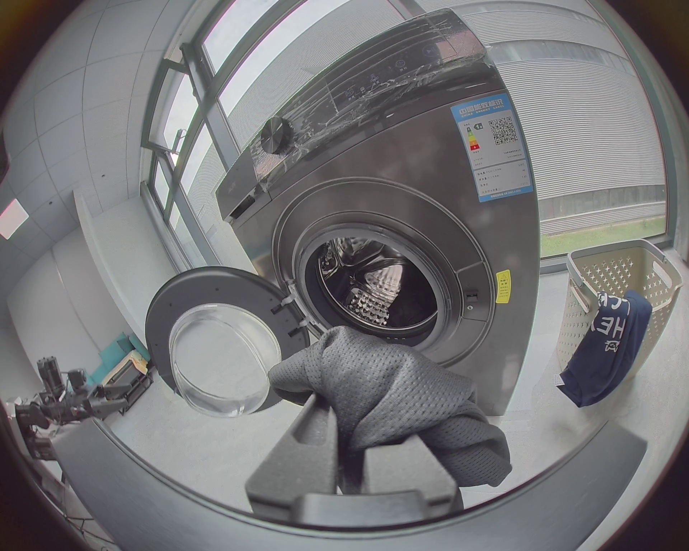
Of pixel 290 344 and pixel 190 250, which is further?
pixel 190 250

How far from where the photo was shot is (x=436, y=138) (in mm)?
162

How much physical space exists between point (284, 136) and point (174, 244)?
3825 millimetres

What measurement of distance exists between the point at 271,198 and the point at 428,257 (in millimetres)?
287

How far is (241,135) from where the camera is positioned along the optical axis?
3.648 feet

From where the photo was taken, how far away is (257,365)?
39.2cm

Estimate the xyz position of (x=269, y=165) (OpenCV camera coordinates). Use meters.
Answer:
(-0.125, -0.182, 0.272)

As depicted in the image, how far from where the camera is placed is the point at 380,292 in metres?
0.691

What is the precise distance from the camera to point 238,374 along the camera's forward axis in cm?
40.2

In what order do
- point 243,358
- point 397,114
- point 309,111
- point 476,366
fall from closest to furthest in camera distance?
point 397,114 < point 309,111 < point 476,366 < point 243,358

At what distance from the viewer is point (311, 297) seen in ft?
1.455

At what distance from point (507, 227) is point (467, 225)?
0.163ft

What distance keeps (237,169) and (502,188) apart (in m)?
0.448

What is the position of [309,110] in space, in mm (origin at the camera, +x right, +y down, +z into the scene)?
(-48, -224, 200)

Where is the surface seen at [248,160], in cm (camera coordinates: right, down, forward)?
(-18.0, -21.6, 29.5)

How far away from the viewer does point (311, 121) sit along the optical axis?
8.08 inches

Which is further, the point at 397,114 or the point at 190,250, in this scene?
the point at 190,250

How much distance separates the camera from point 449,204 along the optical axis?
0.196 metres

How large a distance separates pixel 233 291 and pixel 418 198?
408 millimetres

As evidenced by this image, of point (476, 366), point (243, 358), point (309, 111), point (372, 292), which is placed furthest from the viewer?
point (372, 292)

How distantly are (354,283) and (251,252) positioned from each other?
40.9cm

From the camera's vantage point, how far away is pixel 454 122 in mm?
143
